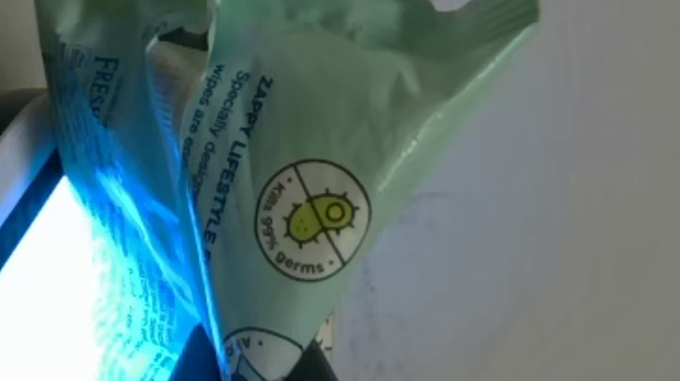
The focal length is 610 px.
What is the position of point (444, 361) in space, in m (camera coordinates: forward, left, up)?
(0.215, -0.033, -0.056)

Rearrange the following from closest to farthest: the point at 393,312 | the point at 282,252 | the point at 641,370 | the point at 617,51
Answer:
1. the point at 282,252
2. the point at 617,51
3. the point at 393,312
4. the point at 641,370

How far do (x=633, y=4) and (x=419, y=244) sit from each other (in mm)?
88

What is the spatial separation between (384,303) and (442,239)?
29mm

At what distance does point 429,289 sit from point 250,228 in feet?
0.435

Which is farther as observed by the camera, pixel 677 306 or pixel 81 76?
pixel 677 306

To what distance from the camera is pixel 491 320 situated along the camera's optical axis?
0.209m

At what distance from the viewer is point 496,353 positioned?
0.708 feet

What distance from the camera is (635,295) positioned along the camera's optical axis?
0.213m

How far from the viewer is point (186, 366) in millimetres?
76

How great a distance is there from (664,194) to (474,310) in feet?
0.215

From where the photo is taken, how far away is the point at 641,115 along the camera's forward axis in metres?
0.187

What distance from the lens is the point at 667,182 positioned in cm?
19.8

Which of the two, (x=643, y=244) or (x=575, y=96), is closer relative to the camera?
(x=575, y=96)

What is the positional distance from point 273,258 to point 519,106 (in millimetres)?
122

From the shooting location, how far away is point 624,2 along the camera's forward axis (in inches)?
6.74

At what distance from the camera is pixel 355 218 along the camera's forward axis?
7.8 cm

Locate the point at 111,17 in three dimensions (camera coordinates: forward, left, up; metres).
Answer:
(0.091, 0.036, 0.028)

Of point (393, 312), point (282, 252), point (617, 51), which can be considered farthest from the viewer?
point (393, 312)

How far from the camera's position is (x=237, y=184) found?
7.8 cm

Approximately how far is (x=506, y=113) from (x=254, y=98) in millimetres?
118

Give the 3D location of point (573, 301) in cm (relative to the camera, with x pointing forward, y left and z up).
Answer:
(21.0, -7.2, -3.5)

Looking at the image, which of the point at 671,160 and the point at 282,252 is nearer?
the point at 282,252
